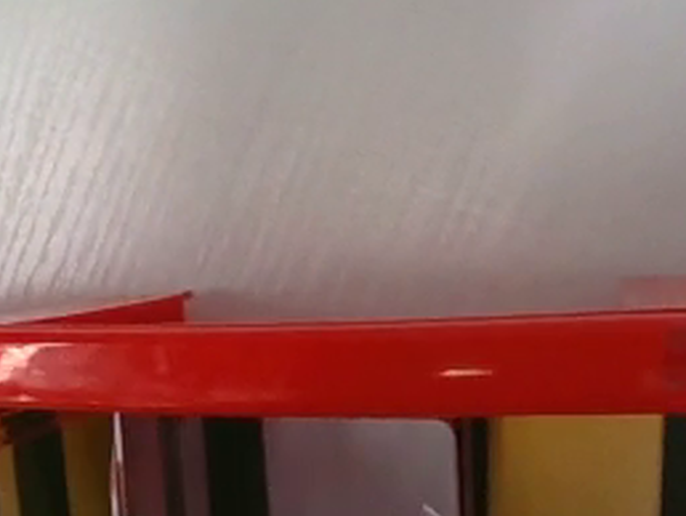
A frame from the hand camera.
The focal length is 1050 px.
depth to the spot at [349, 474] (cm)	18
measured depth of the spot at [551, 336] (cm)	11
the spot at [166, 17] distance to camera (cm)	20
